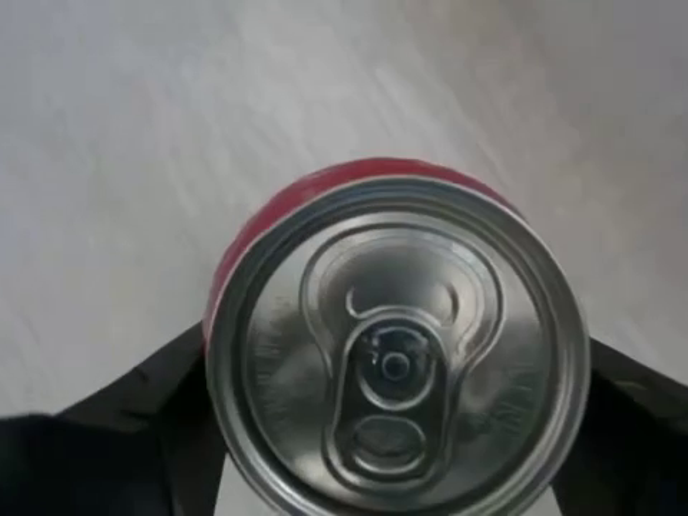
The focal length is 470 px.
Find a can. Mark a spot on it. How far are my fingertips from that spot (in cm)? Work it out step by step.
Where the fingertips would meet: pixel (381, 336), depth ≈ 10.9 cm
Can: pixel (397, 343), depth ≈ 8.1 cm
Forward = object depth - fingertip depth = 8.1 - 10.9 = -2.8 cm
Right of the fingertips ≈ 0.0 cm
Down from the fingertips ≈ -0.4 cm
Distance = √(forward² + right² + down²) = √((-2.8)² + 0.0² + (-0.4)²) = 2.8 cm
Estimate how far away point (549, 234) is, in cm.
19.4
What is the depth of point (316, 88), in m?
0.192
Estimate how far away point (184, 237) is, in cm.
19.4
